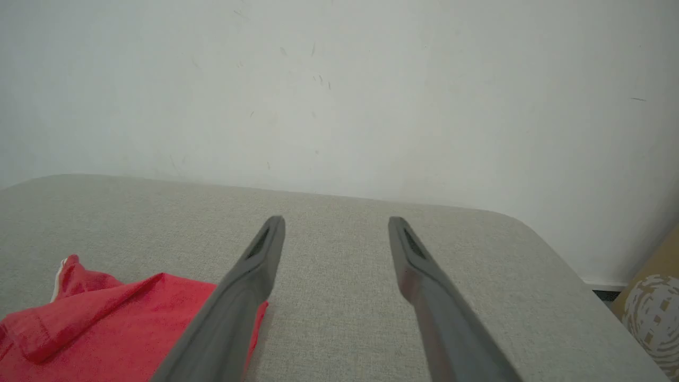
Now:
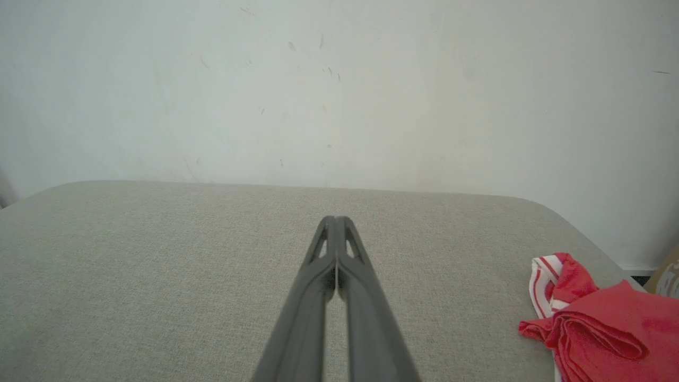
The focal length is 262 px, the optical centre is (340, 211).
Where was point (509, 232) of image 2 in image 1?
[483, 247]
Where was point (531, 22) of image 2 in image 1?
[516, 44]
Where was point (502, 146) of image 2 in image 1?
[484, 161]
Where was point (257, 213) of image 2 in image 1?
[240, 218]
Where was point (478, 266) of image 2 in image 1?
[450, 280]
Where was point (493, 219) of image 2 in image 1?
[470, 233]
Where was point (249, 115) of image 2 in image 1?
[237, 117]
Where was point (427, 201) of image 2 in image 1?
[408, 213]
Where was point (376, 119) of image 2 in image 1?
[364, 128]
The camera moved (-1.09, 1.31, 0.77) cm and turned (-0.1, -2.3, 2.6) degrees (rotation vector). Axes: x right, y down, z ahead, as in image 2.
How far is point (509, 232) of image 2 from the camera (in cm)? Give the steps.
Match in image 1: (483, 247)
Lens distortion: small
With the camera's turn undone = (483, 247) rotated by (0.1, 2.3, -2.6) degrees = (498, 240)
Disparity in x = 498 − 509 = -11 px
Pixels from centre = 498 − 340 = 158 px
Depth = (focal length × move right − pixels from centre × move ahead) ÷ disparity = (262 × (-1.09) − 158 × 0.77) ÷ (-11) = (-285.58 − 121.66) ÷ (-11) = -407.24 ÷ (-11) = 37.0 cm
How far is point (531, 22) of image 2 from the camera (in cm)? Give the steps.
Match in image 1: (516, 44)
Lens distortion: too large to triangulate
Estimated depth ≈ 45.7 cm
